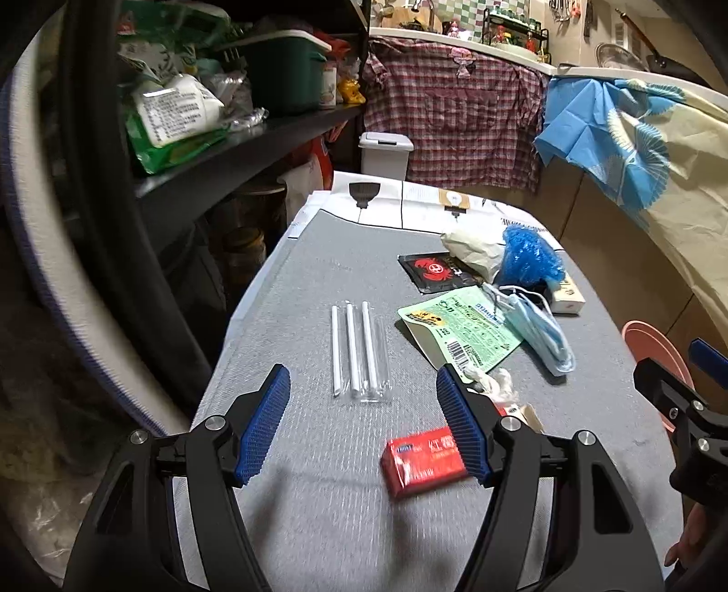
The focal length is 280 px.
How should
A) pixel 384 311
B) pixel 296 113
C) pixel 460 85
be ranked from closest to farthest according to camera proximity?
pixel 384 311 → pixel 296 113 → pixel 460 85

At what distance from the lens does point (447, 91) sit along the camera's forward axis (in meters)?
0.878

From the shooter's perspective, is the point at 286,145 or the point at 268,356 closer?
the point at 268,356

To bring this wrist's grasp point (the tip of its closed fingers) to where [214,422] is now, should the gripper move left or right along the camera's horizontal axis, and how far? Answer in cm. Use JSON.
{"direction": "left", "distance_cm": 4.6}

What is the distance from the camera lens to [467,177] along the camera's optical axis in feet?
3.630

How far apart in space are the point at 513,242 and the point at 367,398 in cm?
24.3

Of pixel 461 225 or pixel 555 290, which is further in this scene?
pixel 461 225

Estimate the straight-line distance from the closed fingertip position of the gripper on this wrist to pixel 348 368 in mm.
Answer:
96

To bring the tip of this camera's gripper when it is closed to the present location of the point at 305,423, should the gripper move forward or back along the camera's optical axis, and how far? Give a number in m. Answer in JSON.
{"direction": "forward", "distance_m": 0.053}

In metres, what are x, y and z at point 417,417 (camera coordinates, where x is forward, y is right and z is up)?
(0.193, 0.040, -0.091)

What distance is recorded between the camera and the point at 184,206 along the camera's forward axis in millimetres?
158

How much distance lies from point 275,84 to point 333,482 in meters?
0.541

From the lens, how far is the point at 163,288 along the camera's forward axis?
0.471 ft

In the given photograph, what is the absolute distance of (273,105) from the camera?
387 millimetres

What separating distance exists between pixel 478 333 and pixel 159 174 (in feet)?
1.011

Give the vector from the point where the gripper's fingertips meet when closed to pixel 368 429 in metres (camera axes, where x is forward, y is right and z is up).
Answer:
(0.054, 0.003, -0.060)

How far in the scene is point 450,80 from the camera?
84.4cm

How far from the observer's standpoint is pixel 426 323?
23.9cm

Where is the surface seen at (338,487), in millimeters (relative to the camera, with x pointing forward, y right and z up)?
(149, -17, -123)

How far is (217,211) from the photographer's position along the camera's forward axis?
471 mm

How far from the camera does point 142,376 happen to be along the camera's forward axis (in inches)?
5.71

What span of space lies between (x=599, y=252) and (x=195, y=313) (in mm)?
1036

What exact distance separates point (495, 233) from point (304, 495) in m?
0.453

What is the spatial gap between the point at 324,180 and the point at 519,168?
87.7cm

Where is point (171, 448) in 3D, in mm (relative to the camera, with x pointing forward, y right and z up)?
(62, -60, -47)

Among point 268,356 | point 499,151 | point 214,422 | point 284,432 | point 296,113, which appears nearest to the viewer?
point 214,422
